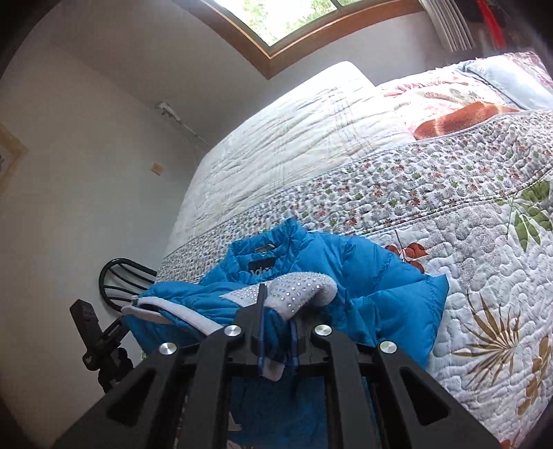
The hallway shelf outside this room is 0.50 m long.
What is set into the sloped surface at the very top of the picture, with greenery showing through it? It is a window with a brown frame.
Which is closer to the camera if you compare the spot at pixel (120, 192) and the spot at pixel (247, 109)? The spot at pixel (120, 192)
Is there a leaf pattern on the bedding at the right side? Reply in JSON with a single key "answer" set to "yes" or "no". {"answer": "yes"}
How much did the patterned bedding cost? Can't tell from the photo.
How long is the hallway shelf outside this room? The hallway shelf is 0.50 m long.
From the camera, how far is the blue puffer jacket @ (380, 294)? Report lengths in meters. 0.19 meters
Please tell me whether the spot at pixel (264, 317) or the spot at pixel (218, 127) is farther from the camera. The spot at pixel (218, 127)
